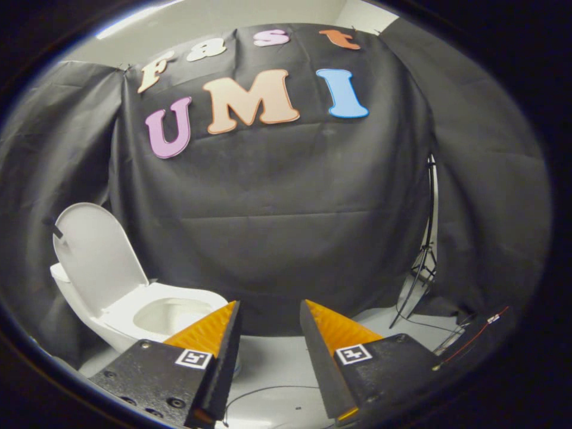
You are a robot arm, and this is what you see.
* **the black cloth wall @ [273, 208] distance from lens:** 682 mm
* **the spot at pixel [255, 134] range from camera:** 640 mm
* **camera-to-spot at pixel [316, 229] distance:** 689 mm
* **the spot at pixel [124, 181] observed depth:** 650 mm
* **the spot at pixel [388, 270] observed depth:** 755 mm
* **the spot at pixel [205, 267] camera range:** 736 mm
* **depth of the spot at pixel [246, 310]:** 764 mm
